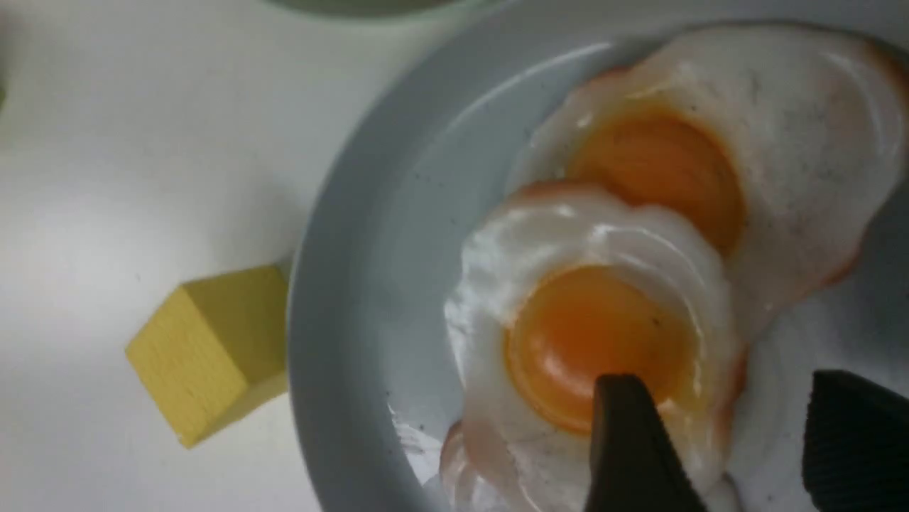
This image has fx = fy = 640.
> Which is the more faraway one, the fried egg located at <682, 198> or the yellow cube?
the yellow cube
